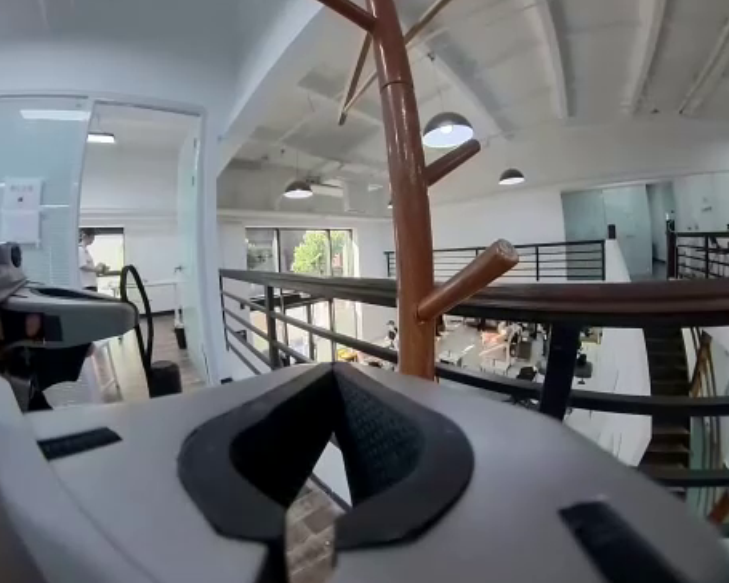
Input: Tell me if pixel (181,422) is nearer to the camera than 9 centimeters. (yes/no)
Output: yes
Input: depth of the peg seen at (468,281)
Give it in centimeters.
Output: It's roughly 14.3 centimeters from the lens.
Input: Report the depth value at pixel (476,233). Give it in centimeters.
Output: 565.2 centimeters, roughly.
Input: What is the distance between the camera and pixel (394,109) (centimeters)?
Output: Approximately 17.4 centimeters.
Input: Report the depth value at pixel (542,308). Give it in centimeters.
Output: 44.5 centimeters from the camera.
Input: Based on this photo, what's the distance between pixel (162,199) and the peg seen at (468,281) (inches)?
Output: Around 180.4 inches, point to point.
